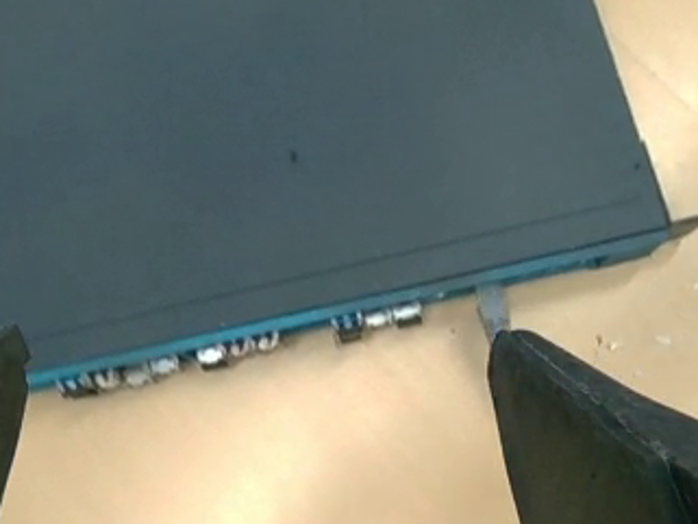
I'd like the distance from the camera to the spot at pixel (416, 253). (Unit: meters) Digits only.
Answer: 0.391
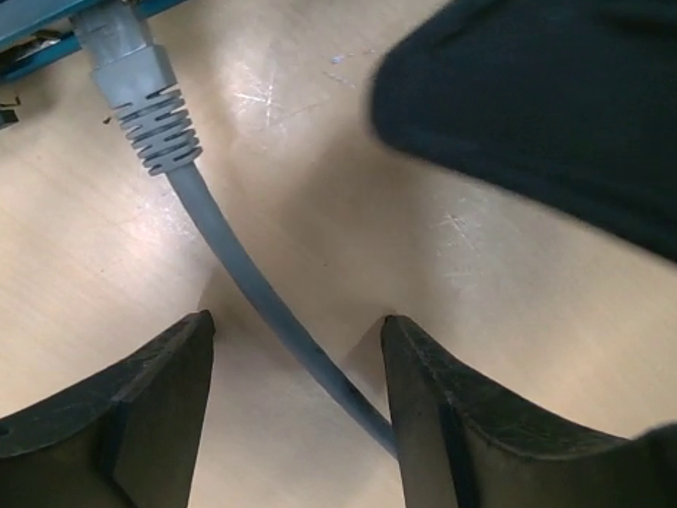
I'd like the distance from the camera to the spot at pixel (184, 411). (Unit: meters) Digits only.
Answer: 0.125
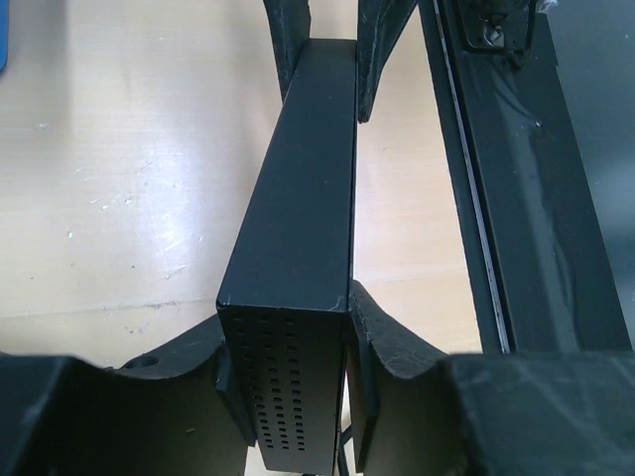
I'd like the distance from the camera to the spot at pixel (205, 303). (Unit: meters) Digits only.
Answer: 0.285
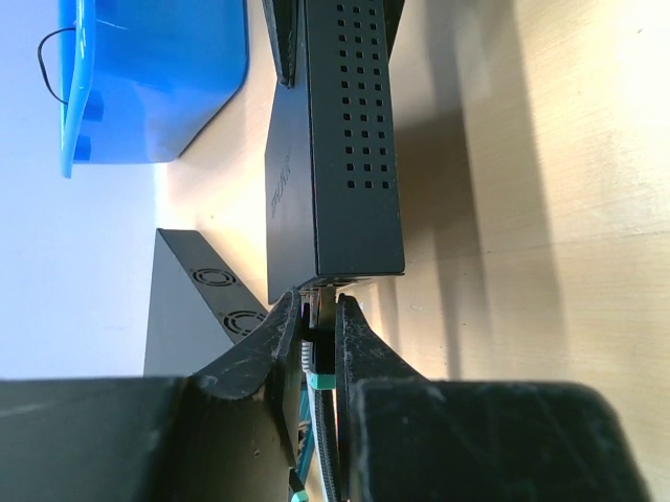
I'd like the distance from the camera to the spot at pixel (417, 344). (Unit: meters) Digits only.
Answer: 0.194
